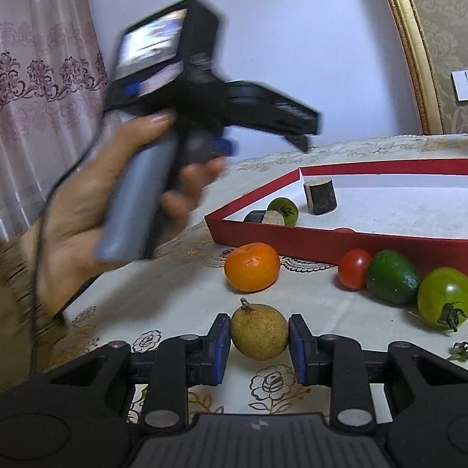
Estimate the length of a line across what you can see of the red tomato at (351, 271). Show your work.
Physical size ≈ 3.0 cm
Opposite edges: (348, 289), (357, 248)
Size in the image = sqrt((357 - 348)^2 + (289 - 248)^2) = 42 px
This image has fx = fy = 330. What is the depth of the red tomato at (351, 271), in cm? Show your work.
Depth = focal length * physical size / size in the image = 330 * 3.0 / 42 = 23.6 cm
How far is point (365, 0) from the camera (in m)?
0.791
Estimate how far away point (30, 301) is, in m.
0.165
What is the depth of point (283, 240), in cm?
28.9
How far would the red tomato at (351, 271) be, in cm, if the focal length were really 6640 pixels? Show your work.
Depth = focal length * physical size / size in the image = 6640 * 3.0 / 42 = 474.3 cm
